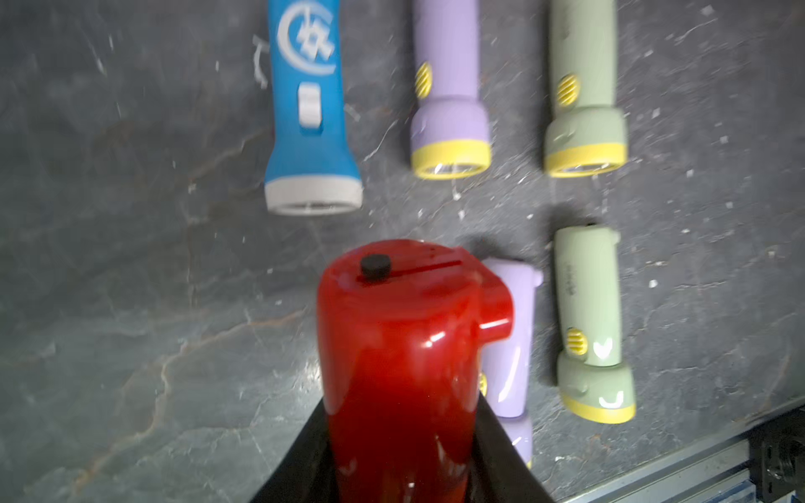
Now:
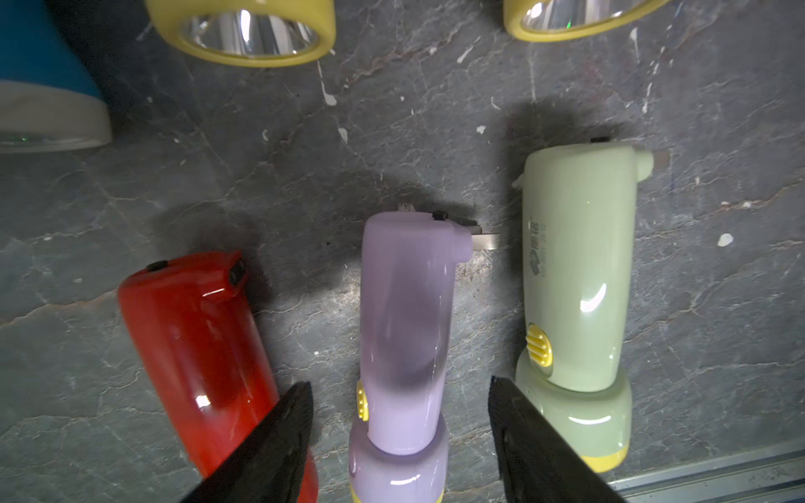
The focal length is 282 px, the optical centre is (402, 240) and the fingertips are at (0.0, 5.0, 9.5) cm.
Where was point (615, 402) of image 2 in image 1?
[623, 370]
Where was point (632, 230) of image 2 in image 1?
[615, 269]
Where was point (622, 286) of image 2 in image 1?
[616, 301]
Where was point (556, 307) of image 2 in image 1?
[584, 313]
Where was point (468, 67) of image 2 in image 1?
[524, 185]
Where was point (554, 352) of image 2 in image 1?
[587, 342]
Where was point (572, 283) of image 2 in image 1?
[592, 298]
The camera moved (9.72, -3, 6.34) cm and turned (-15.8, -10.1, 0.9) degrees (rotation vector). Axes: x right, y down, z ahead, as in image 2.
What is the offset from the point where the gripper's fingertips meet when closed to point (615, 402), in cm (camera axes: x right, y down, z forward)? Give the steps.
In image 1: (623, 370)
Lens distortion: small
Without the rotation = (623, 370) rotated by (15.8, 10.1, -0.9) degrees = (692, 294)
Disparity in y = 294 - 402 = -108 px
Pixels from centre = 294 - 240 = 54 px
Depth = (focal length * move down - pixels from centre * move ahead) / disparity = (282 * (-3) - 54 * 6.34) / (-108) = (-846 - 342.36) / (-108) = -1188.36 / (-108) = 11.0 cm
Right of the camera: about 8.4 cm
Down from the camera: about 6.0 cm
From the fingertips = (right, down, depth) - fingertips = (8.4, 6.0, 11.0) - (0.0, 5.0, 9.5) = (8.4, 1.0, 1.5) cm
Is that point where the fingertips would close? no
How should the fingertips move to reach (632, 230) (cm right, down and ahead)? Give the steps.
In image 1: (615, 269)
Lens distortion: small
Without the rotation = (615, 269) rotated by (15.8, 10.1, -0.9) degrees = (710, 184)
Disparity in x = 710 - 632 = 78 px
Pixels from centre = 710 - 402 = 308 px
Depth = (focal length * move right - pixels from centre * move ahead) / disparity = (282 * 9.72 - 308 * 6.34) / 78 = (2741.04 - 1952.72) / 78 = 788.32 / 78 = 10.1 cm
Right of the camera = (x - centre x) * depth / focal length = (632 - 402) * 10.1 / 282 = 8.2 cm
Down from the camera = (y - centre y) * depth / focal length = (230 - 240) * 10.1 / 282 = -0.4 cm
From the fingertips = (right, down, depth) - fingertips = (8.2, -0.4, 10.1) - (0.0, 5.0, 9.5) = (8.2, -5.4, 0.6) cm
Is that point where the fingertips would close? no
